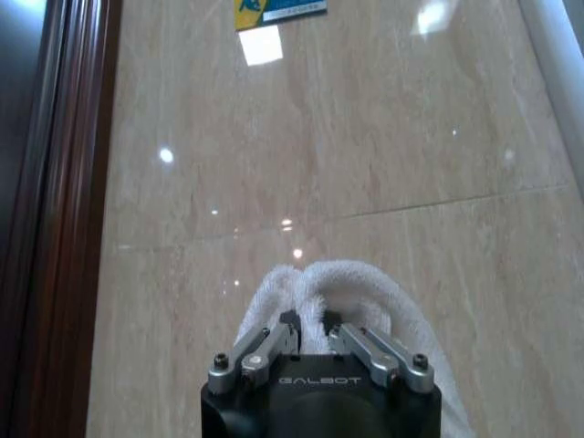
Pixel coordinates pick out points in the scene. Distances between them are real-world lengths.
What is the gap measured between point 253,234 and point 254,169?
57 millimetres

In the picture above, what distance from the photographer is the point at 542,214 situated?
0.958 ft

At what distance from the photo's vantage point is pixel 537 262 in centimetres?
28.2

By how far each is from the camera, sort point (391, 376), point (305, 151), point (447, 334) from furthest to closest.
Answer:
point (305, 151), point (447, 334), point (391, 376)

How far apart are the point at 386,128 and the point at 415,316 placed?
18.0 centimetres

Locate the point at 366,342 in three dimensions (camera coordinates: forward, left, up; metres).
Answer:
(0.148, -0.035, -0.045)

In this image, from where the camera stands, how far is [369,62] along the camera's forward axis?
351 mm

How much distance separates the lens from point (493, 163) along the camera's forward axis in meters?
0.309

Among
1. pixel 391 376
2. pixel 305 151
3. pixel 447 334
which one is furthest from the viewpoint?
pixel 305 151

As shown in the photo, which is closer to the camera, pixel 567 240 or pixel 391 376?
pixel 391 376

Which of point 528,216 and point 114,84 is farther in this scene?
point 114,84

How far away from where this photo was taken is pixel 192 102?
35.8 centimetres

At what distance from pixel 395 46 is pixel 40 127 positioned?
429mm

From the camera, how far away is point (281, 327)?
0.540ft

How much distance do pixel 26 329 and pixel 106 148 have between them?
161 mm

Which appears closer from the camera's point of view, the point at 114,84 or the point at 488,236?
the point at 488,236

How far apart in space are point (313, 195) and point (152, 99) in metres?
0.224

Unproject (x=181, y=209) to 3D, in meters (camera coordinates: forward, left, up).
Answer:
(0.325, 0.129, 0.012)

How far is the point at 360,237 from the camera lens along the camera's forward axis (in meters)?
0.301

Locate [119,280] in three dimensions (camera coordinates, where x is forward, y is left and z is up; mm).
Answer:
(311, 190, -45)

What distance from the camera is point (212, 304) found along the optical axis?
297mm

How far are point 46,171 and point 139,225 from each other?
12.0cm

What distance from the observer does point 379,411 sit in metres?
0.113
